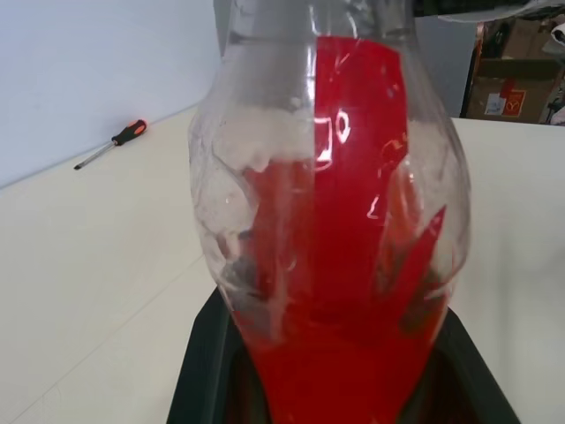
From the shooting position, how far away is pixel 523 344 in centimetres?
23.8

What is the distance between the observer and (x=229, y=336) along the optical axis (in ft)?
0.208

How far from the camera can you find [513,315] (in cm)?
25.7

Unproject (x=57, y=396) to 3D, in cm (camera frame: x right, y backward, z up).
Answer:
(-15.7, -24.0, -12.8)

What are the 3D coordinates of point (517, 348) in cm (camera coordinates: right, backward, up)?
(15.9, -23.6, -9.3)

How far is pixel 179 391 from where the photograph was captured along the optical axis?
0.059 metres

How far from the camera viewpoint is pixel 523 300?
0.878 feet

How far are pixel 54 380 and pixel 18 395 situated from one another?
0.023m

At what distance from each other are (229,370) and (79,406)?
0.784ft

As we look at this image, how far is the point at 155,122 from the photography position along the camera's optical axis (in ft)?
2.449

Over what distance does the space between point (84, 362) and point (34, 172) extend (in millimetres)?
440

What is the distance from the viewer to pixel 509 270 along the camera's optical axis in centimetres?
29.4

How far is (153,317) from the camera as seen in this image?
29.0 centimetres

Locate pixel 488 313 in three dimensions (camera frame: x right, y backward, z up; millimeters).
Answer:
(154, -262, -76)

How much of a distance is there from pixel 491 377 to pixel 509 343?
215mm

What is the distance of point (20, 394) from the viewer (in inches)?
9.62

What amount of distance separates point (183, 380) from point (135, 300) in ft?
0.910

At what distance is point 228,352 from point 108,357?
25.0cm
